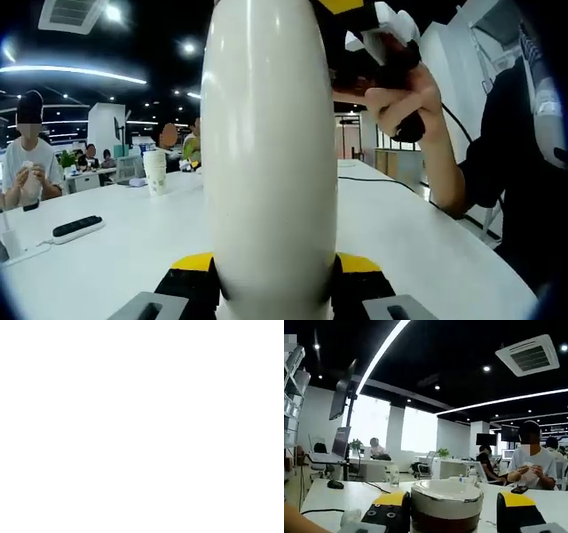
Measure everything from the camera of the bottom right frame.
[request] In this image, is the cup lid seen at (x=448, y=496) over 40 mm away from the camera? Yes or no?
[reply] yes
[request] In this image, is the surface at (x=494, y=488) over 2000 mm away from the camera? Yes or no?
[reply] no
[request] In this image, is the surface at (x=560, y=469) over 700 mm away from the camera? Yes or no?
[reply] yes
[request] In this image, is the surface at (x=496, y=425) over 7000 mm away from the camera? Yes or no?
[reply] no
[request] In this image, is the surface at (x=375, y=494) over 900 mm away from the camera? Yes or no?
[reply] no
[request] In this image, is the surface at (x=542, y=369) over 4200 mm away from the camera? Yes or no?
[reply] no
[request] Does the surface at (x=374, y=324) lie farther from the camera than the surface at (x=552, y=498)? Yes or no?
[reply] yes
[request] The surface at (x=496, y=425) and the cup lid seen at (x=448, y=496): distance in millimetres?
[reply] approximately 5931 mm
